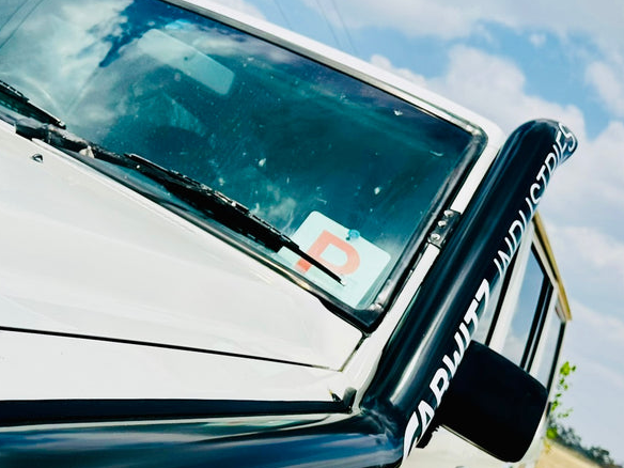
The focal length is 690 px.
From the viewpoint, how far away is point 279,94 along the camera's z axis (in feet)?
6.71

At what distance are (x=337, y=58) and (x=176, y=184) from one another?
799mm

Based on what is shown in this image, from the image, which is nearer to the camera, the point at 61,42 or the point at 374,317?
the point at 374,317

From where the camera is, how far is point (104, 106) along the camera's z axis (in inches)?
71.6

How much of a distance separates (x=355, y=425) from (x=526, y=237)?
1895mm

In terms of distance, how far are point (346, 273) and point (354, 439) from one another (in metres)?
0.67

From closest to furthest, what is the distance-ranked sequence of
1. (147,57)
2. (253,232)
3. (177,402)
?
(177,402)
(253,232)
(147,57)

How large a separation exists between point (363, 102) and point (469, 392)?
0.99 meters

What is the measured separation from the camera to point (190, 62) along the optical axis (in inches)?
81.0

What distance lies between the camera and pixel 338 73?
217cm

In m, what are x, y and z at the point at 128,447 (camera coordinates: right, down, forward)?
(-0.19, 0.22, 0.68)

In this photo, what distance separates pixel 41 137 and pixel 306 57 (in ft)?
3.09

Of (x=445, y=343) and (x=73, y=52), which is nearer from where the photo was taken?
(x=445, y=343)

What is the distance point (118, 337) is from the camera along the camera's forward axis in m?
0.88

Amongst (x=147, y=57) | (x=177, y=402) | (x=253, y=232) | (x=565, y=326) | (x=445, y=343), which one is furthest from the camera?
(x=565, y=326)

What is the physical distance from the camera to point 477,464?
268 centimetres

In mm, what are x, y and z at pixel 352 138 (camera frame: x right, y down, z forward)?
(102, -264, 1983)

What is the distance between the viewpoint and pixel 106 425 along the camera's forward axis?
677mm

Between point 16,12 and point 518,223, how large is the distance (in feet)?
5.14

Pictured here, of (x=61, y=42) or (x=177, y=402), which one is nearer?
(x=177, y=402)

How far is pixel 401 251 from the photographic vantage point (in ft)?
5.86

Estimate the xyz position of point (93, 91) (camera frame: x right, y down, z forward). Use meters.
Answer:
(-0.60, -0.39, 1.85)

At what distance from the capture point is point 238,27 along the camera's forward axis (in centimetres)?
225
